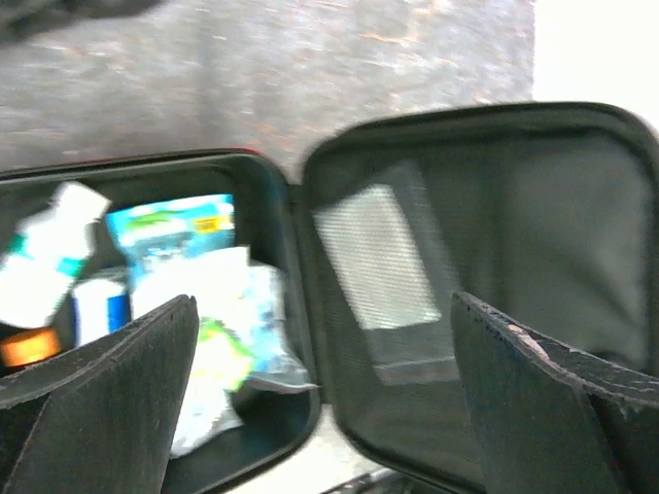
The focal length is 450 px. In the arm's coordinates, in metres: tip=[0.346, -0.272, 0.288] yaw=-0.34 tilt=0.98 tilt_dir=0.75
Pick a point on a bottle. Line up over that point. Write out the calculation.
Bottle: pixel (22, 292)
Spot straight below the gripper: (155, 262)
Gap right in the image ≈ -0.085 m
Gap up in the image ≈ -0.016 m
Image right, in the arm's axes = (cos(yaw), sin(yaw)) = (cos(-0.34), sin(-0.34)) = (0.943, -0.333)
Image up, in the arm's axes = (-sin(yaw), cos(yaw)) = (0.333, 0.943)
Move = gap right × image right + gap up × image up = -0.085 × (0.943, -0.333) + (-0.016) × (0.333, 0.943) = (-0.085, 0.013) m
Goal = tip + move = (0.346, -0.272) + (-0.085, 0.013) = (0.261, -0.259) m
Length of the move = √((-0.085)² + 0.013²) = 0.086 m
Already lined up (within 0.02 m)? 0.086 ≥ 0.02, so no
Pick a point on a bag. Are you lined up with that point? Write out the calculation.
Bag: pixel (501, 203)
Spot straight below the gripper: (155, 262)
Gap right in the image ≈ 0.120 m
Gap up in the image ≈ 0.037 m
Image right, in the arm's axes = (cos(yaw), sin(yaw)) = (cos(-0.34), sin(-0.34)) = (0.943, -0.333)
Image up, in the arm's axes = (-sin(yaw), cos(yaw)) = (0.333, 0.943)
Move = gap right × image right + gap up × image up = 0.120 × (0.943, -0.333) + 0.037 × (0.333, 0.943) = (0.125, -0.005) m
Goal = tip + move = (0.346, -0.272) + (0.125, -0.005) = (0.471, -0.277) m
Length of the move = √(0.125² + (-0.005)²) = 0.125 m
Lined up (within 0.02 m)? 0.125 ≥ 0.02, so no
